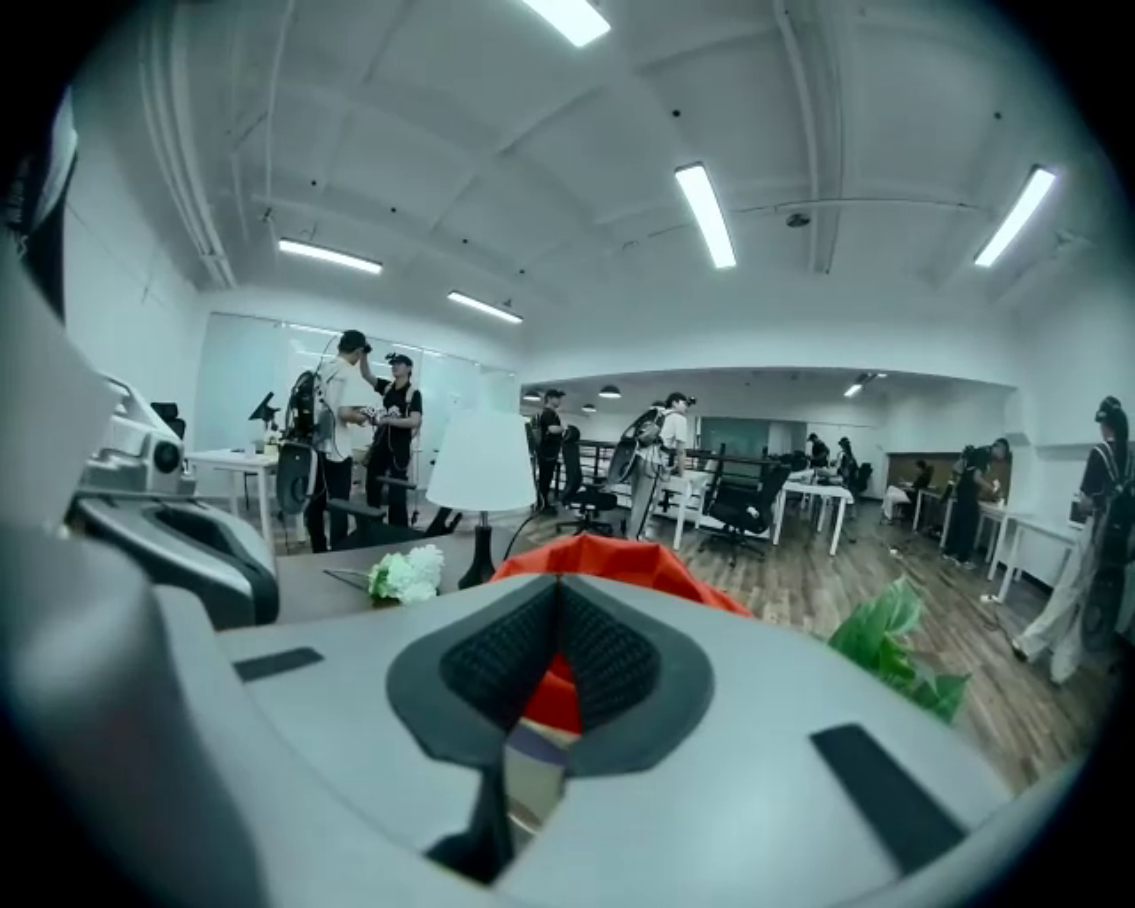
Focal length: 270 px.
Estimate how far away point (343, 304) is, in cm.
315.6
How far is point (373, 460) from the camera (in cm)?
224.4
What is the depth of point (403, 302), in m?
3.801
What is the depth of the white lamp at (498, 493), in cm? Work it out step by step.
Physical span ≈ 17.4 cm
Edge pixels: (438, 503), (534, 488)
Span in pixels = sqrt((534 - 438)^2 + (503 - 488)^2) = 97 px
Distance from the camera = focal length * physical span / span in pixels = 270 * 17.4 / 97 = 48.4 cm
